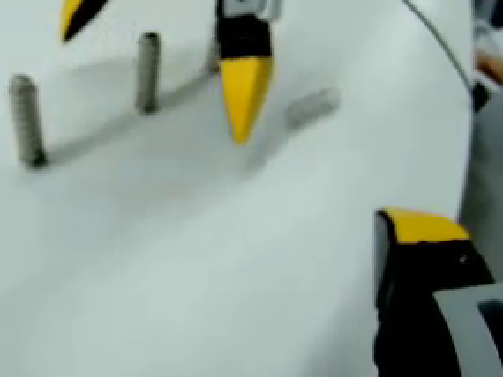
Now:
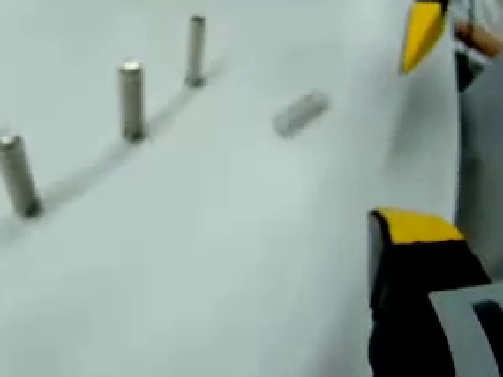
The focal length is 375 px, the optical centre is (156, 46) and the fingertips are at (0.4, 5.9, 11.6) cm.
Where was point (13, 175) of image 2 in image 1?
[24, 120]
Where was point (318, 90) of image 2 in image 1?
[335, 89]
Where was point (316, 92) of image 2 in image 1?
[333, 90]
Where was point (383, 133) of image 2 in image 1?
[393, 137]
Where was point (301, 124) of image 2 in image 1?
[314, 118]
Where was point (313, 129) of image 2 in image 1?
[325, 123]
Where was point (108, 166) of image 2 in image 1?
[119, 131]
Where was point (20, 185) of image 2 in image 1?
[30, 133]
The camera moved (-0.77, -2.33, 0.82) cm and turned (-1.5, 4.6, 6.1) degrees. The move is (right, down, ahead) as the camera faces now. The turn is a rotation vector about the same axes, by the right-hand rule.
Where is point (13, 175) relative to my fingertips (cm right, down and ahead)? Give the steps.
Match in image 1: (24, 120)
Lens distortion: too large to triangulate
Estimated depth ≈ 17.0 cm
Right of the camera ≈ -7.2 cm
Down from the camera ≈ 6.5 cm
From the fingertips = (right, down, depth) - fingertips = (-7.2, 6.5, 17.0) - (0.4, 5.9, 11.6) = (-7.6, 0.6, 5.4) cm
Between the fingers? no
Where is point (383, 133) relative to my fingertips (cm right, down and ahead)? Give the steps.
Match in image 1: (393, 137)
Lens distortion: too large to triangulate
Estimated depth ≈ 24.5 cm
Right of the camera ≈ 17.5 cm
Down from the camera ≈ 6.7 cm
From the fingertips = (right, down, depth) - fingertips = (17.5, 6.7, 24.5) - (0.4, 5.9, 11.6) = (17.1, 0.8, 12.9) cm
Between the fingers? no
